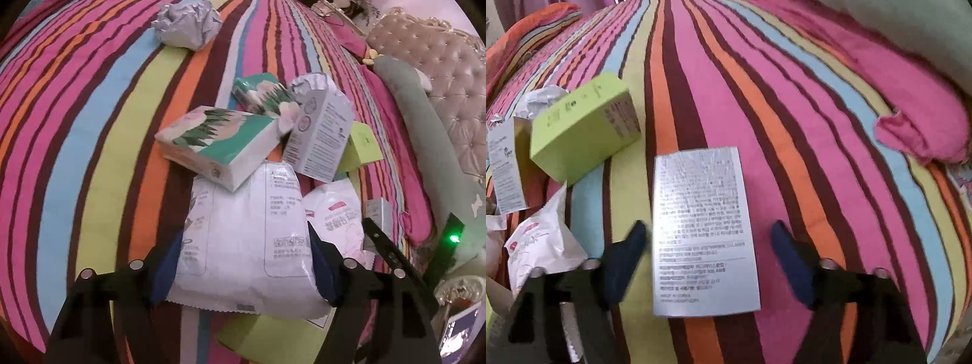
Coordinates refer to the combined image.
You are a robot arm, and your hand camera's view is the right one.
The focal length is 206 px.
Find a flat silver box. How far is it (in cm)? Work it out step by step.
Location: (702, 225)
Endpoints: (652, 236), (752, 230)
Apparent size = sqrt((752 - 652)**2 + (236 - 230)**2) = 100 px
Physical size ~ 4.6 cm
Distance = focal length * physical size / apparent size = 206 * 4.6 / 100 = 9.5 cm
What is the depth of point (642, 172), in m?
0.147
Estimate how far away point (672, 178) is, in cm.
10.6
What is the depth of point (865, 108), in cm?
16.1
